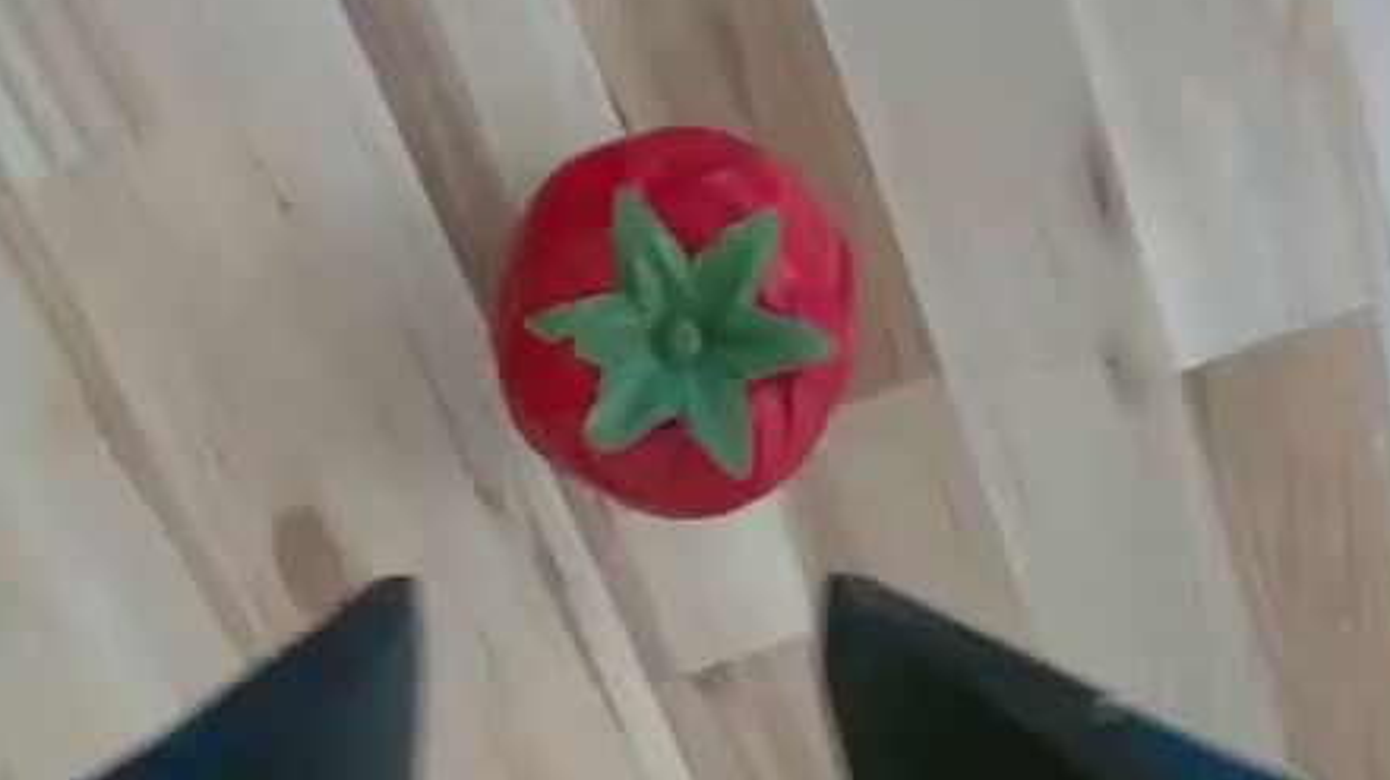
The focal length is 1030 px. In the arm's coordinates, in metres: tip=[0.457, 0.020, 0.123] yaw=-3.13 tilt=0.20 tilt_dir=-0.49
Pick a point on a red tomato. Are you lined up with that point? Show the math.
Red tomato: pixel (696, 352)
Going straight down, the gripper lands at: (674, 460)
Offset right in the image ≈ 0.003 m
Offset up in the image ≈ 0.018 m
Image right, in the arm's axes = (cos(yaw), sin(yaw)) = (cos(-3.13), sin(-3.13)) = (-1.000, -0.012)
Image up, in the arm's axes = (-sin(yaw), cos(yaw)) = (0.012, -1.000)
Move = offset right × image right + offset up × image up = 0.003 × (-1.000, -0.012) + 0.018 × (0.012, -1.000) = (-0.003, -0.018) m
Goal = tip + move = (0.457, 0.020) + (-0.003, -0.018) = (0.454, 0.002) m
Distance to move = √((-0.003)² + (-0.018)²) = 0.018 m
Lined up (within 0.02 m)? 0.018 < 0.02, so yes
